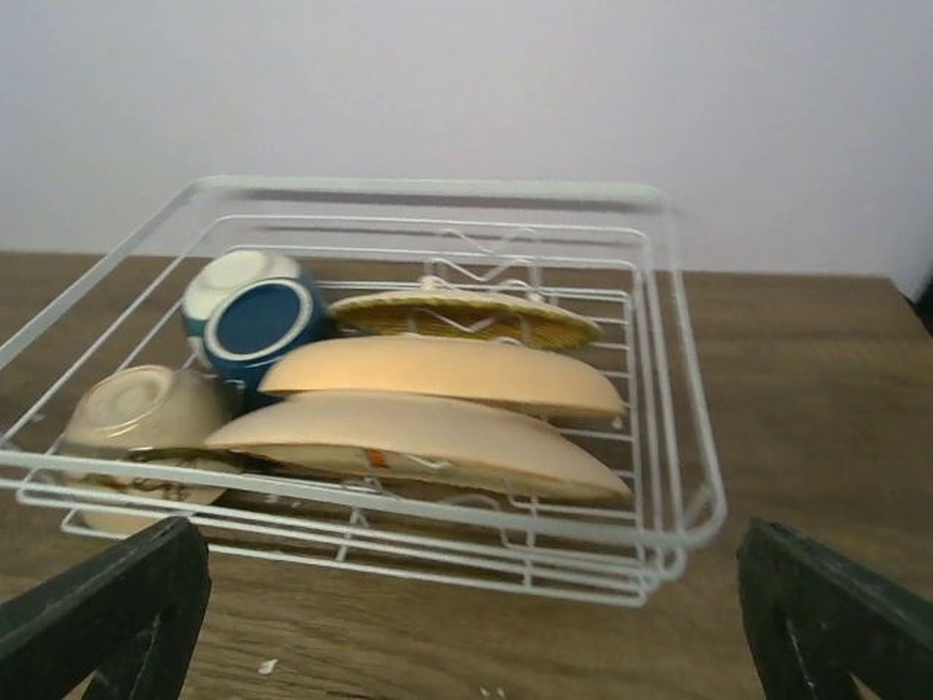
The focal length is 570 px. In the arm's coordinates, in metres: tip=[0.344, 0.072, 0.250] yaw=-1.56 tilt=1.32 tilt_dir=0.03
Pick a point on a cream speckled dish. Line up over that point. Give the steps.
Cream speckled dish: pixel (506, 375)
Going straight down, the gripper lands: below the picture
Error right in the picture ≈ 0.009 m
Error up in the picture ≈ 0.132 m
Picture right, in the arm's axes = (cos(yaw), sin(yaw)) = (cos(-1.56), sin(-1.56)) = (0.011, -1.000)
Picture up, in the arm's axes = (-sin(yaw), cos(yaw)) = (1.000, 0.011)
Move = error right · picture right + error up · picture up = 0.009 · (0.011, -1.000) + 0.132 · (1.000, 0.011) = (0.132, -0.008) m
New position = tip + move = (0.344, 0.072) + (0.132, -0.008) = (0.476, 0.064) m
Length of the move = √(0.132² + (-0.008)²) = 0.132 m
Already lined up (within 0.02 m)? 0.132 ≥ 0.02, so no
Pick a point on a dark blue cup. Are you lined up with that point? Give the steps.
Dark blue cup: pixel (273, 317)
Going straight down, the gripper lands: below the picture
Error right in the picture ≈ -0.136 m
Error up in the picture ≈ 0.241 m
Picture right, in the arm's axes = (cos(yaw), sin(yaw)) = (cos(-1.56), sin(-1.56)) = (0.011, -1.000)
Picture up, in the arm's axes = (-sin(yaw), cos(yaw)) = (1.000, 0.011)
Move = error right · picture right + error up · picture up = -0.136 · (0.011, -1.000) + 0.241 · (1.000, 0.011) = (0.240, 0.139) m
New position = tip + move = (0.344, 0.072) + (0.240, 0.139) = (0.584, 0.211) m
Length of the move = √(0.240² + 0.139²) = 0.277 m
Lined up (within 0.02 m)? 0.277 ≥ 0.02, so no
